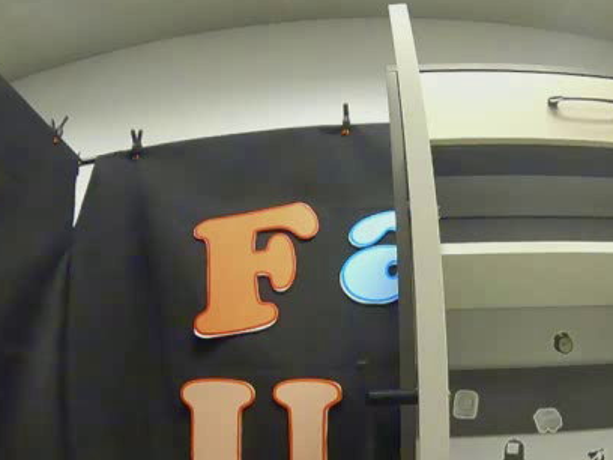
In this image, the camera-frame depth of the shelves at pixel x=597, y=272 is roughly 54.0 cm.
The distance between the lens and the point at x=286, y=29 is 218.1 cm.
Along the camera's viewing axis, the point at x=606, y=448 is 56.3 cm out.
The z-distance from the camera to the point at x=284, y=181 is 106.7 cm.
